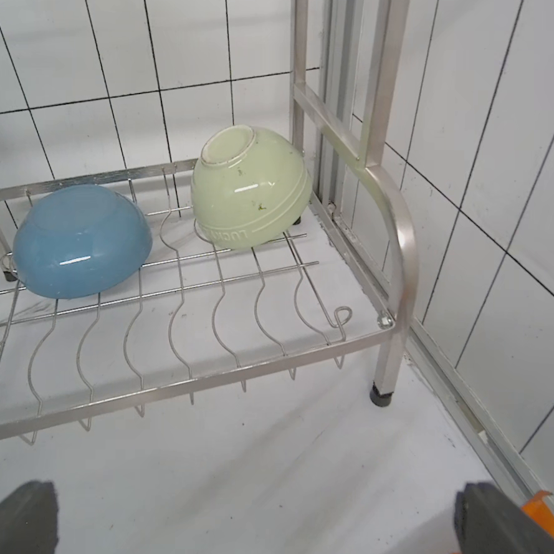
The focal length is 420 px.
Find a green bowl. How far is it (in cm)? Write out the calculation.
Location: (252, 185)
Edge pixels: (227, 128), (268, 240)
Size in the image = sqrt((268 - 227)**2 + (240 - 128)**2) = 119 px
Physical size ~ 10.0 cm
Depth = focal length * physical size / size in the image = 420 * 10.0 / 119 = 35.3 cm
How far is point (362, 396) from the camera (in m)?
0.335
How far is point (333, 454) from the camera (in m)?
0.300
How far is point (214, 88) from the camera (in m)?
0.459
